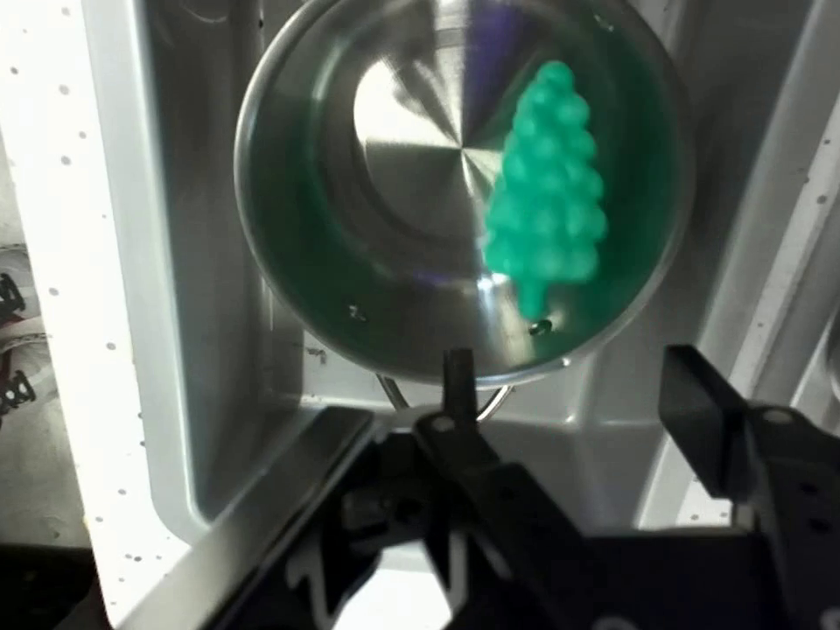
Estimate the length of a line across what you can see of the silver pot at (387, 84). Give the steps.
Physical size ~ 12.9 cm
Edges: (237, 193), (692, 193)
Size in the image = 692 - 237 = 455 px
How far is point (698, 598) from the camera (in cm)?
8.5
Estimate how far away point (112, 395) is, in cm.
20.9
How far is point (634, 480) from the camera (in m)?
0.25
